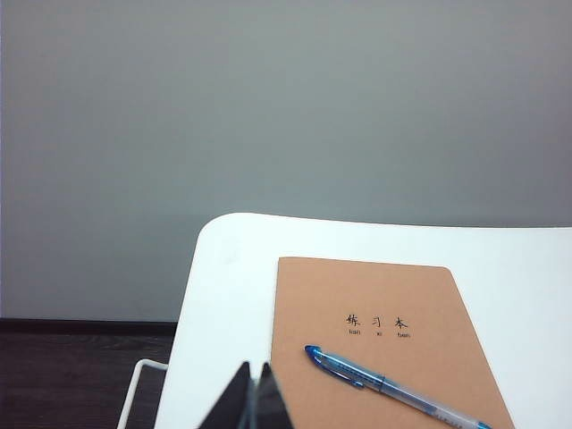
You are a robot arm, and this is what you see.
Question: Is the spot at pixel x=367, y=110 in excess of 110cm from the lens? Answer yes or no.
Answer: No

Question: By what amount is the spot at pixel x=376, y=116 deeper than the spot at pixel x=124, y=20?
Answer: Something like 11.4cm.

Question: Roughly how far is the spot at pixel x=229, y=70 from the spot at pixel x=254, y=16 in the actual scene?
Answer: I'd say 9.6cm.

Question: Please compute the straight-line distance between the spot at pixel x=438, y=237 and the spot at pixel x=367, y=110.
Answer: That's roughly 35.9cm.

